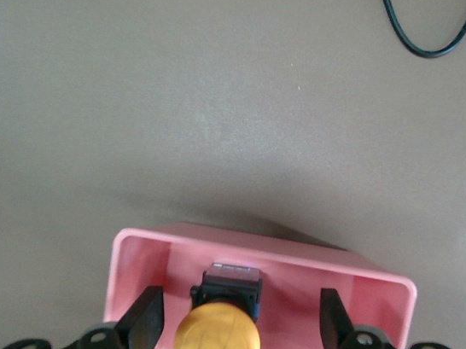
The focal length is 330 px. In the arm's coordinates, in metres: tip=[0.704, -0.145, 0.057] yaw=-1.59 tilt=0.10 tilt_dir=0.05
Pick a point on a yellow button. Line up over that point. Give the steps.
Yellow button: at (217, 344)
Spot straight below the gripper: (244, 301)
Error right in the picture ≈ -0.011 m
Error up in the picture ≈ -0.010 m
Picture right, in the arm's axes = (cos(yaw), sin(yaw)) = (cos(-1.59), sin(-1.59)) = (-0.019, -1.000)
Picture up, in the arm's axes = (-sin(yaw), cos(yaw)) = (1.000, -0.019)
Move = error right · picture right + error up · picture up = -0.011 · (-0.019, -1.000) + (-0.010) · (1.000, -0.019) = (-0.010, 0.011) m
New position = tip + move = (0.704, -0.145) + (-0.010, 0.011) = (0.694, -0.134) m
Distance to move = √((-0.010)² + 0.011²) = 0.015 m
Lined up before the move (within 0.02 m)? 0.015 < 0.02, so yes
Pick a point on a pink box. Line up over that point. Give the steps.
Pink box: at (264, 252)
Spot straight below the gripper: (244, 301)
Error right in the picture ≈ 0.010 m
Error up in the picture ≈ 0.026 m
Picture right, in the arm's axes = (cos(yaw), sin(yaw)) = (cos(-1.59), sin(-1.59)) = (-0.019, -1.000)
Picture up, in the arm's axes = (-sin(yaw), cos(yaw)) = (1.000, -0.019)
Move = error right · picture right + error up · picture up = 0.010 · (-0.019, -1.000) + 0.026 · (1.000, -0.019) = (0.026, -0.010) m
New position = tip + move = (0.704, -0.145) + (0.026, -0.010) = (0.730, -0.155) m
Distance to move = √(0.026² + (-0.010)²) = 0.028 m
Lined up before the move (within 0.02 m)? 0.028 ≥ 0.02, so no
